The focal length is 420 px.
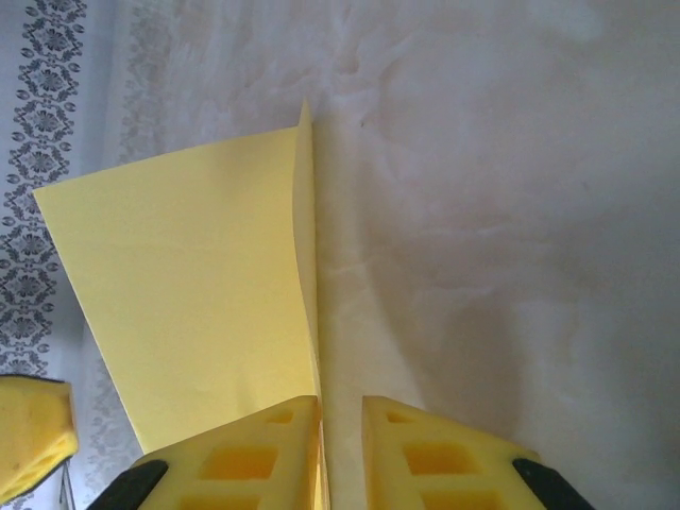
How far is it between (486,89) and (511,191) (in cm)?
2.4

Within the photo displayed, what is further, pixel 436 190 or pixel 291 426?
pixel 436 190

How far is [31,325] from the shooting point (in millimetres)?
594

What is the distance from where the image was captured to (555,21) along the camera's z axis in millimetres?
79

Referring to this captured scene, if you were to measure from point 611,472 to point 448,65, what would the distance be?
0.289 ft

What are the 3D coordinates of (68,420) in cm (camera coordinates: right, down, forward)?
(-11.6, 6.9, 17.6)

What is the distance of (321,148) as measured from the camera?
139 mm

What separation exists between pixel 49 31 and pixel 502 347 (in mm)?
771

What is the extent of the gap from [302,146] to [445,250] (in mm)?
69

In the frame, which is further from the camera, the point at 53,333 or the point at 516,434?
the point at 53,333

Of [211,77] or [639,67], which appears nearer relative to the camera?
[639,67]

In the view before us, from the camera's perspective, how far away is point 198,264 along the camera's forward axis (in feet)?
0.497

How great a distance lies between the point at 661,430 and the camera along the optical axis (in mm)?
61

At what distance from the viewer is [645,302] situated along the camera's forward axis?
6.4 centimetres

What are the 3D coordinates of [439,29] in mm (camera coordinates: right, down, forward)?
(24, -57, 102)

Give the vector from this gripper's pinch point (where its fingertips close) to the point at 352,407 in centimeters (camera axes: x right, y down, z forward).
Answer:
(0.3, 0.6, 2.3)

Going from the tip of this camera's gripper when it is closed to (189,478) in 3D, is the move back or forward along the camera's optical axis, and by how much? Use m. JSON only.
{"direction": "back", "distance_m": 0.034}

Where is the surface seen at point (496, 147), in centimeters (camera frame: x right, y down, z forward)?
(3.3, -2.3, 8.7)

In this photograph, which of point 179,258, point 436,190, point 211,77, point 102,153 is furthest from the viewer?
point 102,153

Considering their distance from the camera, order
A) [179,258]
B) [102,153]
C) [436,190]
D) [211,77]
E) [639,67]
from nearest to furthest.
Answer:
[639,67]
[436,190]
[179,258]
[211,77]
[102,153]

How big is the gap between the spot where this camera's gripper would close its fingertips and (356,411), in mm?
22

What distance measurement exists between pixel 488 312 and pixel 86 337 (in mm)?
701

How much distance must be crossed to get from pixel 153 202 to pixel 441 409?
0.406 ft

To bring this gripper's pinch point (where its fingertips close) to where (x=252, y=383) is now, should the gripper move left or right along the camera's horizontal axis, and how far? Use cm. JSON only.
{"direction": "left", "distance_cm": 3.2}

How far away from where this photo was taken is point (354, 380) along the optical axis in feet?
0.382

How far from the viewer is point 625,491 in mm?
64

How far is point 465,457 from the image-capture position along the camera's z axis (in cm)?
6.9
